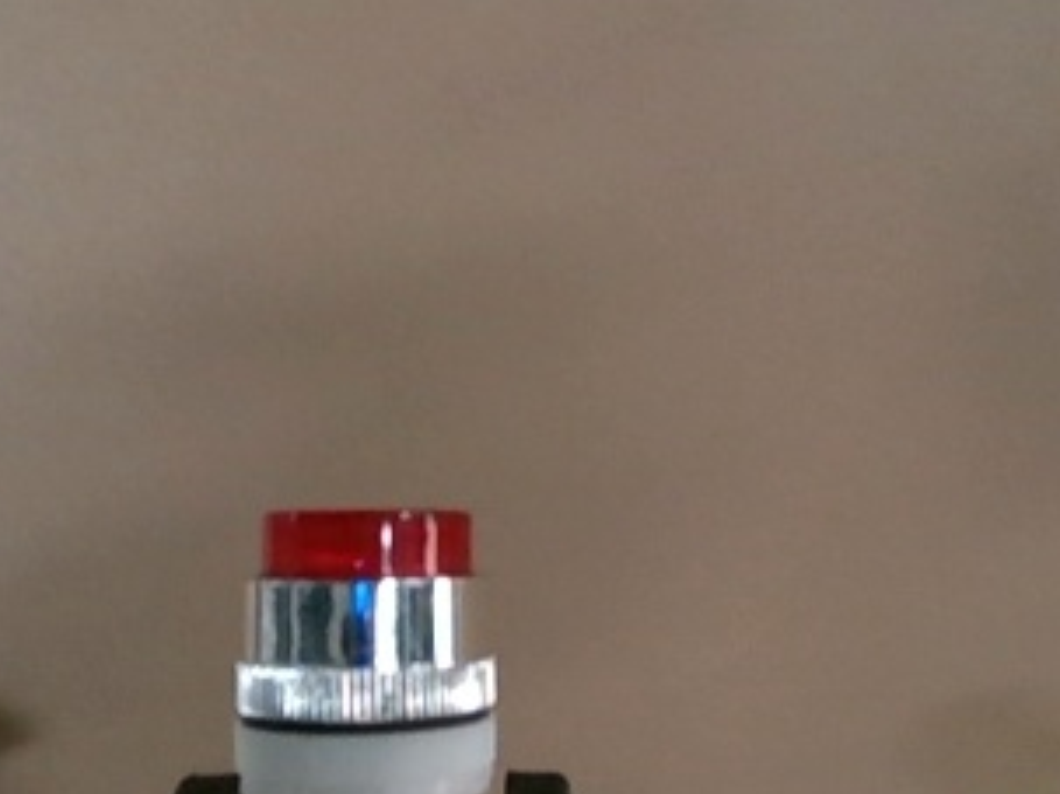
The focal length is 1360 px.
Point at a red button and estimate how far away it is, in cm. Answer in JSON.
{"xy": [302, 543], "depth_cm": 14.9}
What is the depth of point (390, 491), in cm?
37.8
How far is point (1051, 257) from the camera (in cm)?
34.4
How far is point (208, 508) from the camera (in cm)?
38.5
